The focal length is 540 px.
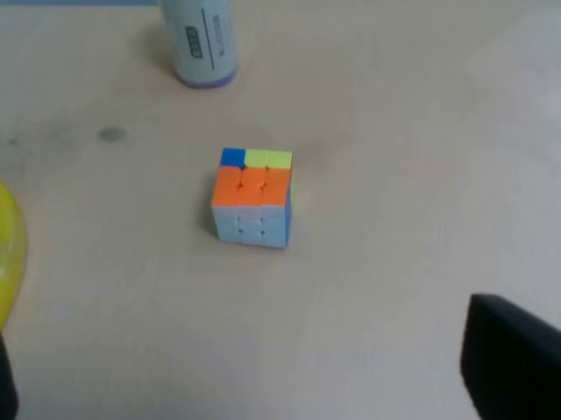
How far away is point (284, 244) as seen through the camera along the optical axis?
42.2 cm

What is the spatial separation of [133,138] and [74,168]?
0.194 feet

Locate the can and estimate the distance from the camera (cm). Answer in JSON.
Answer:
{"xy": [203, 45], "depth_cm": 50.5}

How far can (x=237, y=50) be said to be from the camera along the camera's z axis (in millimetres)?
578

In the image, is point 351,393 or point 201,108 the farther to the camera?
point 201,108

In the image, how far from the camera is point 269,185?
39.3cm

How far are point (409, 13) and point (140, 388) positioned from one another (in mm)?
477

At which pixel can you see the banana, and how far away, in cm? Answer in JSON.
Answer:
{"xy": [10, 254], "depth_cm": 40.3}

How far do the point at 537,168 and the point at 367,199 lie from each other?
5.92 inches

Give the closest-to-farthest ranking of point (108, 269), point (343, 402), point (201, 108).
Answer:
point (343, 402), point (108, 269), point (201, 108)

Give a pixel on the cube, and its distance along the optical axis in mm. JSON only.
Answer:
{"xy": [252, 197], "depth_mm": 387}

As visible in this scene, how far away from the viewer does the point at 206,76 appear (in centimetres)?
53.2

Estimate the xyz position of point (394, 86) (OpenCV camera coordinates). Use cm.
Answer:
(10.7, -13.4, 53.4)

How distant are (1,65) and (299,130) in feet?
1.096

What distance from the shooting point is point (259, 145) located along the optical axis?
49.7cm

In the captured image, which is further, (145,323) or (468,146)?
(468,146)

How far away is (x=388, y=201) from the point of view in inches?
17.84

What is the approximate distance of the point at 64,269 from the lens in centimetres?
42.8

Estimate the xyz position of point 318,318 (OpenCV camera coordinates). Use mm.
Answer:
(24, 71, 394)

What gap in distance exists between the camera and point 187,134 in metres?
0.509
